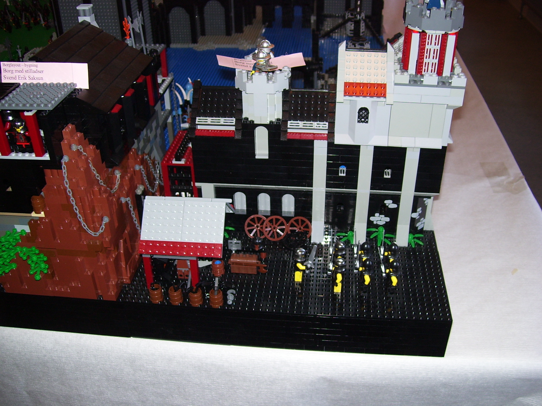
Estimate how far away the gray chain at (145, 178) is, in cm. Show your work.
Edges: (136, 164), (155, 191)
Actual span ≈ 4.4 cm
Apparent span = √((155 − 136)² + (191 − 164)²) = 33 px
Focal length ≈ 560 px
Distance from the camera = focal length × actual span / apparent span = 560 × 4.4 / 33 = 74.7 cm
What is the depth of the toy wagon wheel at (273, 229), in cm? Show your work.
Edges: (275, 215), (275, 241)
Actual span ≈ 3.4 cm
Apparent span = 241 − 215 = 26 px
Distance from the camera = focal length × actual span / apparent span = 560 × 3.4 / 26 = 73.2 cm
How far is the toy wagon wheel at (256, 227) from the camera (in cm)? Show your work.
Edges: (255, 214), (255, 237)
Actual span ≈ 3.0 cm
Apparent span = 237 − 214 = 23 px
Distance from the camera = focal length × actual span / apparent span = 560 × 3.0 / 23 = 73.0 cm
